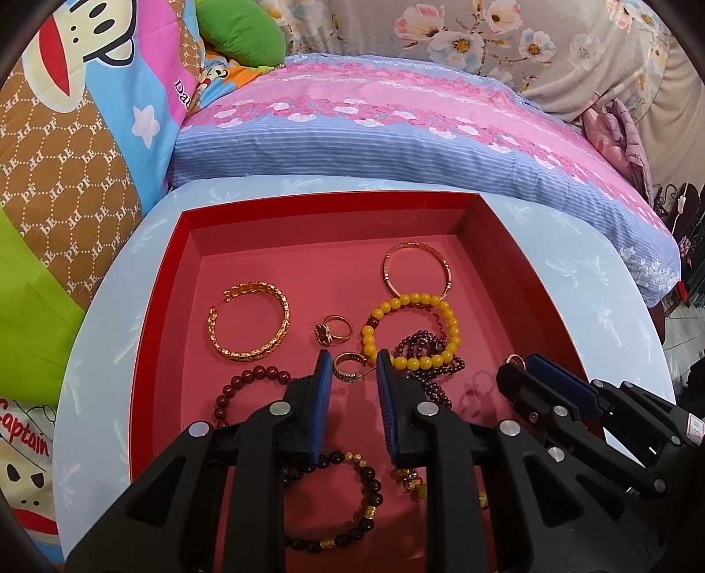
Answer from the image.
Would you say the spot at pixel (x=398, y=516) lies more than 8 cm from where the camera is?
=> Yes
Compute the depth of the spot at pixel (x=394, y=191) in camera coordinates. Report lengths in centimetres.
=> ~19.1 cm
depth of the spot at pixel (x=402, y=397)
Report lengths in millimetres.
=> ~85 mm
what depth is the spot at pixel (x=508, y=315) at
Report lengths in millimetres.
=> ~179 mm
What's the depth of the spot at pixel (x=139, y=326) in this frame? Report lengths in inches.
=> ~6.4 in
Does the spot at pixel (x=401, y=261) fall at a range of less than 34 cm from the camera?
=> Yes
